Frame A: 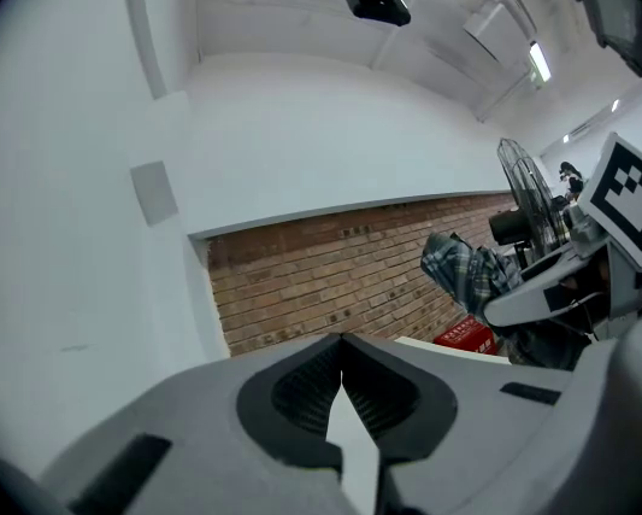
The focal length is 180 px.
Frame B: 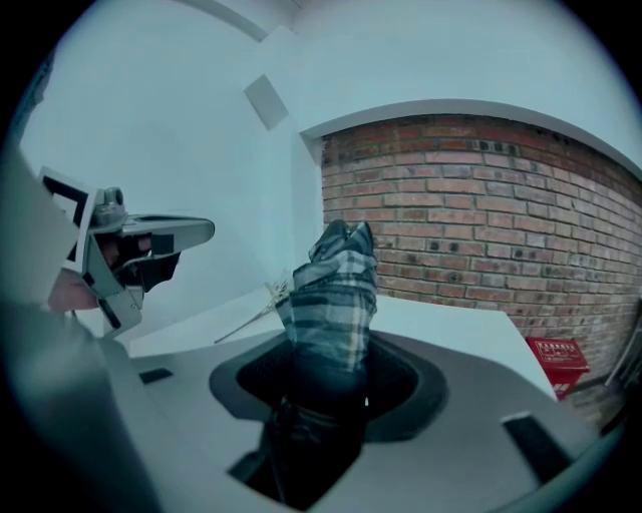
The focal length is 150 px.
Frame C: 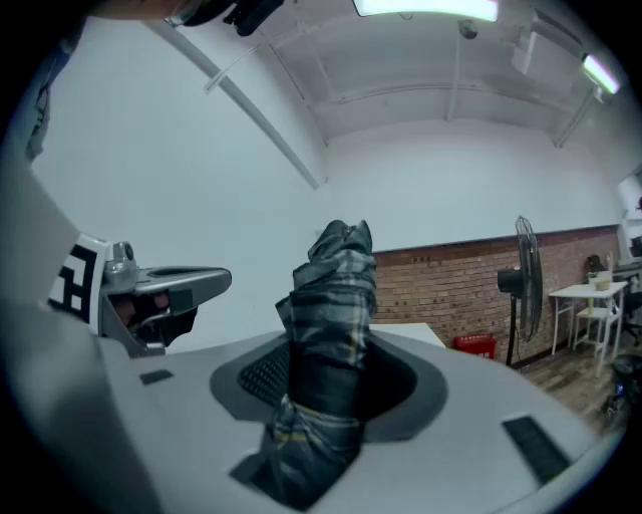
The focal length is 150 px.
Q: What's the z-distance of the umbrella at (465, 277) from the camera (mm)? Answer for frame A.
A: 155 mm
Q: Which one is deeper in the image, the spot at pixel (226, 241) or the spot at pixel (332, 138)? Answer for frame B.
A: The spot at pixel (332, 138)
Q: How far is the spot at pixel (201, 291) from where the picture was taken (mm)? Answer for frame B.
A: 442 mm
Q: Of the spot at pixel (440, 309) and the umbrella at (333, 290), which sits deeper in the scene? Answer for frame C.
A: The spot at pixel (440, 309)
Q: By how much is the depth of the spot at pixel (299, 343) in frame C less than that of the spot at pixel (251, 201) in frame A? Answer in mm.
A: 685 mm
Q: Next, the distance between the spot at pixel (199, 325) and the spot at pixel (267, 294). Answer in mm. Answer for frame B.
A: 232 mm
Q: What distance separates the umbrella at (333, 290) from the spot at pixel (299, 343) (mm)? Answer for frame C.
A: 41 mm
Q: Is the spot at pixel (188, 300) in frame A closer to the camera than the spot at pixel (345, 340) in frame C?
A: No
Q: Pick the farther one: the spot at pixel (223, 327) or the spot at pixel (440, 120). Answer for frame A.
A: The spot at pixel (440, 120)
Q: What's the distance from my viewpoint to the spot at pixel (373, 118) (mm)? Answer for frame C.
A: 1559 mm
